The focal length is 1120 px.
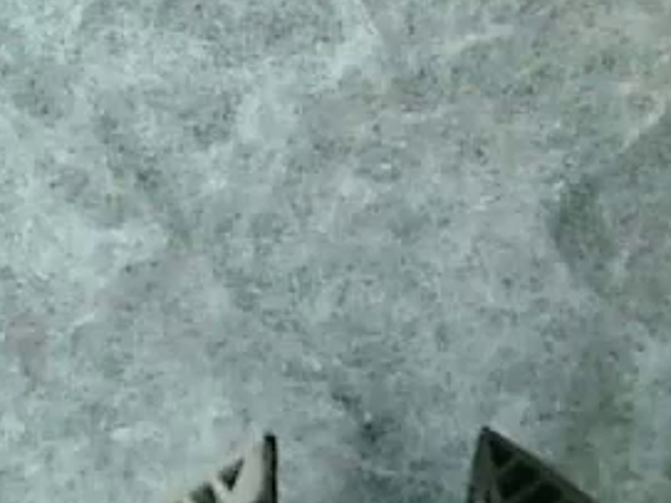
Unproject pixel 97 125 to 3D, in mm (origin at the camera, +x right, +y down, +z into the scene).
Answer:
(-35, -18, 169)

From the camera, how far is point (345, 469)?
146mm

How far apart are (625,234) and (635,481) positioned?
1.35 inches

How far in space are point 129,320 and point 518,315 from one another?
0.054m

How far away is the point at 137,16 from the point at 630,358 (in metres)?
0.090

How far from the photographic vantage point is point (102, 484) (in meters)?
0.149

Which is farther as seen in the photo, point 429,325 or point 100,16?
point 100,16

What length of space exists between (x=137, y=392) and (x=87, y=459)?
1.1 cm

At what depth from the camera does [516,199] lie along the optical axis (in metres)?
0.156

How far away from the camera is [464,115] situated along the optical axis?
0.162 meters

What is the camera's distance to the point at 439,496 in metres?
0.143

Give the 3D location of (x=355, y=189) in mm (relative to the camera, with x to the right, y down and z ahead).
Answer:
(3, -9, 160)

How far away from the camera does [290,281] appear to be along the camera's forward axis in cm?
15.6

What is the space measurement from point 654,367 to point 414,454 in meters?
0.034

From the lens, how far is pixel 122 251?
161 mm

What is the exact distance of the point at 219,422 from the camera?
150mm

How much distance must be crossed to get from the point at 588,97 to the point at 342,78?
0.036m

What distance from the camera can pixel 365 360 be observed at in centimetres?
15.1

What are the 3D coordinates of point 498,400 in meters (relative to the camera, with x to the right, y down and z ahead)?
(0.022, 0.020, 0.146)

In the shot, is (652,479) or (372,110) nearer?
(652,479)
